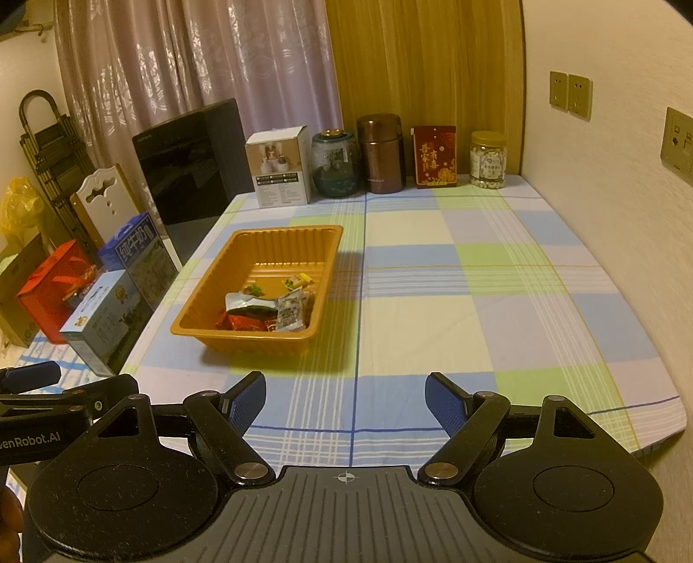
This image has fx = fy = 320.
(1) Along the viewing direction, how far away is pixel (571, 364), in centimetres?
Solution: 34.9 cm
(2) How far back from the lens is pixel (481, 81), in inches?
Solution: 25.5 in
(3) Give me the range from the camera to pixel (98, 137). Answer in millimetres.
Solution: 1502 mm
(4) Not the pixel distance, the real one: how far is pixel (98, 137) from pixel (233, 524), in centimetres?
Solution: 246.6 cm
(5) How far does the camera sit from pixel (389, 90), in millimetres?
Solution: 698 mm
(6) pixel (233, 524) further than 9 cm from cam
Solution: no
